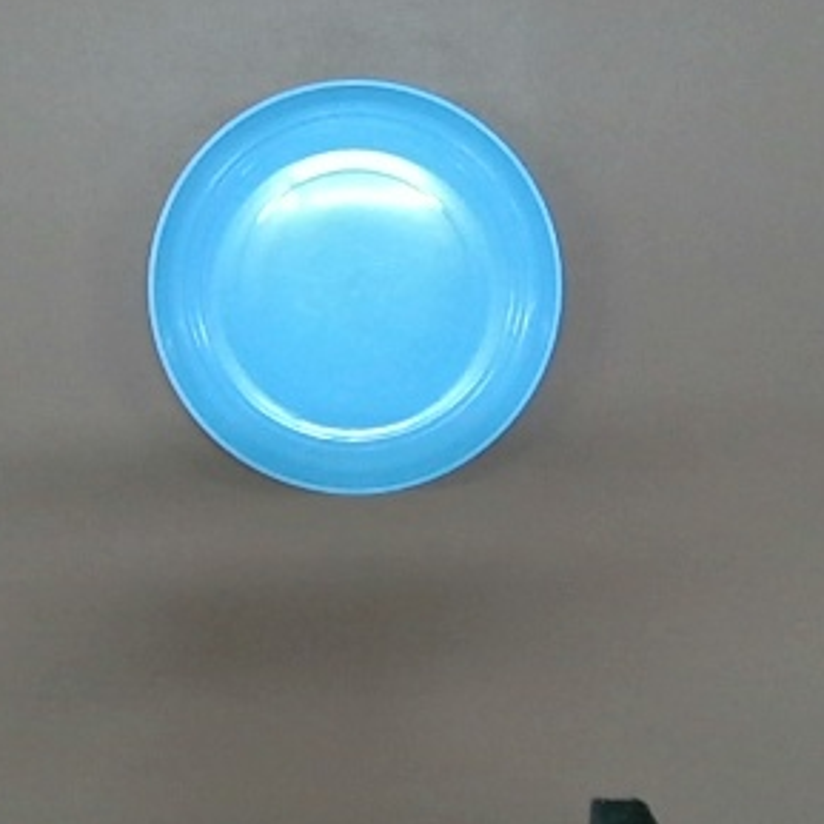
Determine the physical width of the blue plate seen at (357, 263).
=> That'd be about 197 millimetres.
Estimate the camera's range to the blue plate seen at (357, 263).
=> Its depth is about 544 millimetres.
